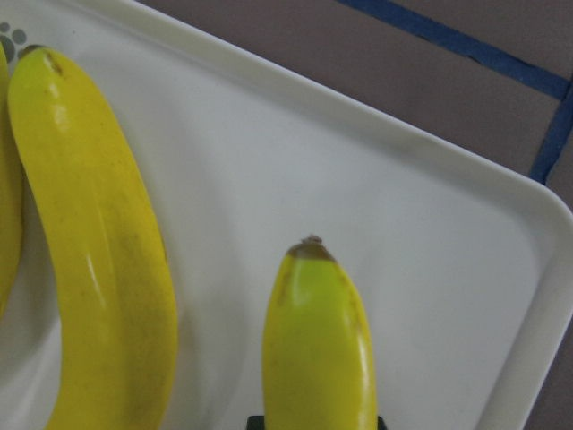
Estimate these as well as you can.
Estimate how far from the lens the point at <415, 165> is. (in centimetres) 17.8 centimetres.
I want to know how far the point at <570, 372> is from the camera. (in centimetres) 17.4 centimetres.
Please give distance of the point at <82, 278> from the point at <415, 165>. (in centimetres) 13.7 centimetres.
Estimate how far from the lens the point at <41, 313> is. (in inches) 7.1 inches.
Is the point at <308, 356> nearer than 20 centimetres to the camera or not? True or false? True.
